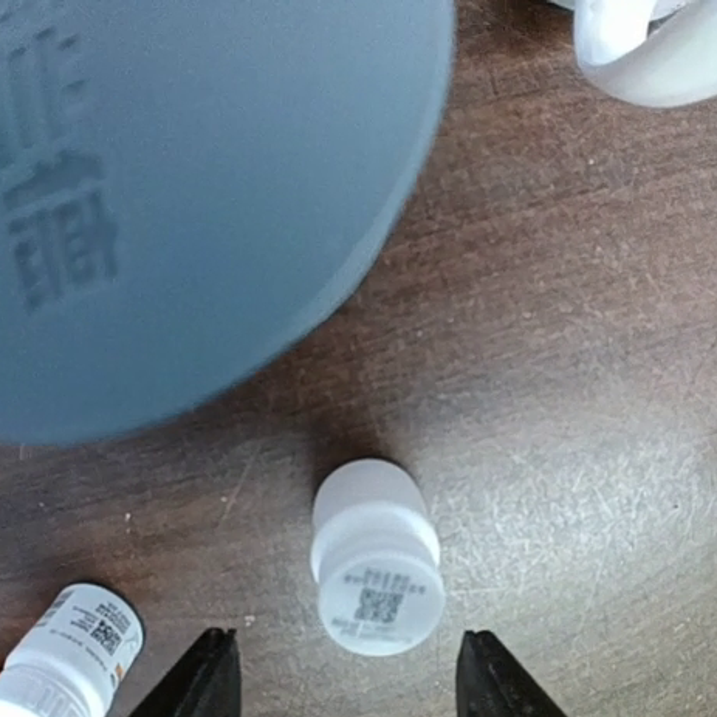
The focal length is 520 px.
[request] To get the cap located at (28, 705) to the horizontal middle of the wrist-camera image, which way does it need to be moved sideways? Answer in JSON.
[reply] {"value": "right"}
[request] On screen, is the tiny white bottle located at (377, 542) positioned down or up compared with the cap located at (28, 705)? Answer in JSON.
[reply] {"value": "up"}
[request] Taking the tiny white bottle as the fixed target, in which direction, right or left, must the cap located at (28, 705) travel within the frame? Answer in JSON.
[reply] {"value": "right"}
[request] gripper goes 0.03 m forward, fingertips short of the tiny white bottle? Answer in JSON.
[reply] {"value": false}
